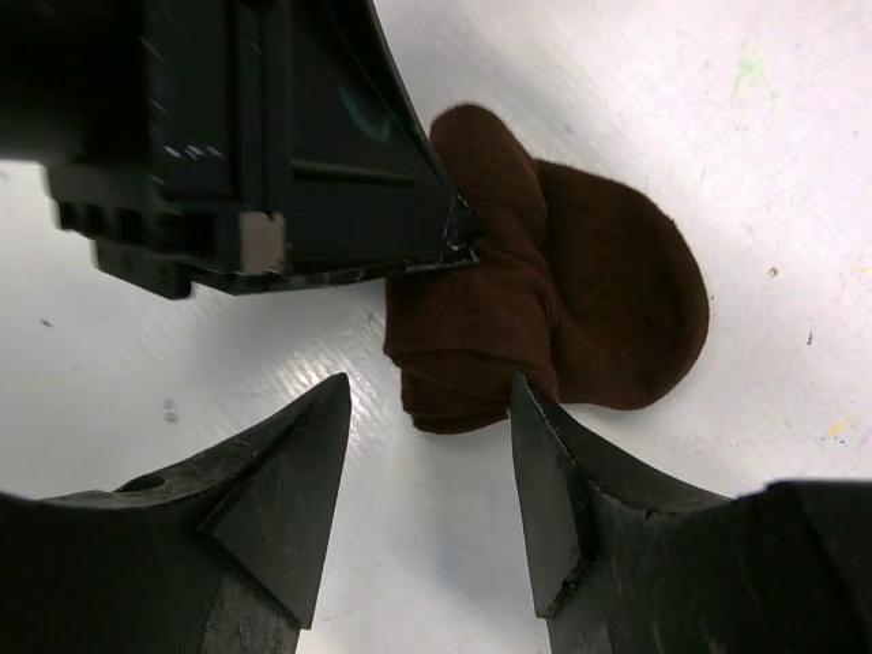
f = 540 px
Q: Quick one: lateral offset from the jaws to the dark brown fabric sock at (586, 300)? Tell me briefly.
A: 0.050 metres to the right, roughly.
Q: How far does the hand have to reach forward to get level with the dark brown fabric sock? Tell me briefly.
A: Approx. 0.036 metres.
